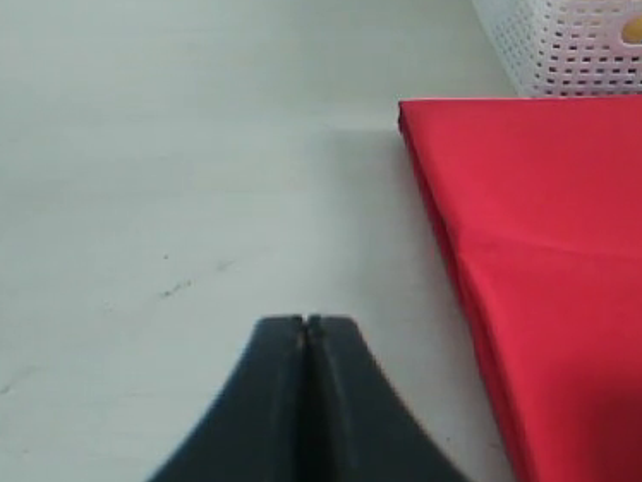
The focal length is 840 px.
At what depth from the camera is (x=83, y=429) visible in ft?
1.072

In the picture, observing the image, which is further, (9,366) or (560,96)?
(560,96)

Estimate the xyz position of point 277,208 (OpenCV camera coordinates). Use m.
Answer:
(-0.022, -0.017, 0.430)

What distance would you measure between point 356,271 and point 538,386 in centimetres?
10.2

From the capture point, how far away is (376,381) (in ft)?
0.322

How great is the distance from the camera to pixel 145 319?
1.212 ft

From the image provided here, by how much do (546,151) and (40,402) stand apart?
0.273 m

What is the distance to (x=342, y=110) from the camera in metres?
0.503

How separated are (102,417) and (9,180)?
169 mm

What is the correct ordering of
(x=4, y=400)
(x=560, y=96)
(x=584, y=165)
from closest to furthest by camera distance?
(x=4, y=400) → (x=584, y=165) → (x=560, y=96)

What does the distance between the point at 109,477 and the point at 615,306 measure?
8.42 inches

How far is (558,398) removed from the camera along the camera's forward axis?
325 mm

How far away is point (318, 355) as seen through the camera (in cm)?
10.3

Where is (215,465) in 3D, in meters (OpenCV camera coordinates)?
(-0.010, 0.020, 0.080)

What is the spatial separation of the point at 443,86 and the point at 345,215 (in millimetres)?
147

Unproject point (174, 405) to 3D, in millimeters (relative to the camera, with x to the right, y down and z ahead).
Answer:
(-57, 63, 336)

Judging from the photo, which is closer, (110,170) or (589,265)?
(589,265)

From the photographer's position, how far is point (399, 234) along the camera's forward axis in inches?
16.38

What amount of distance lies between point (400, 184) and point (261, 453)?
1.219 ft

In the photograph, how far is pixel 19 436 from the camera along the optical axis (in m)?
0.324

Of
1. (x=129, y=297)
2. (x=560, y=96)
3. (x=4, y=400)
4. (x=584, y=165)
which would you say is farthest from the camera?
(x=560, y=96)

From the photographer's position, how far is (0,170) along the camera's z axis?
44.8cm
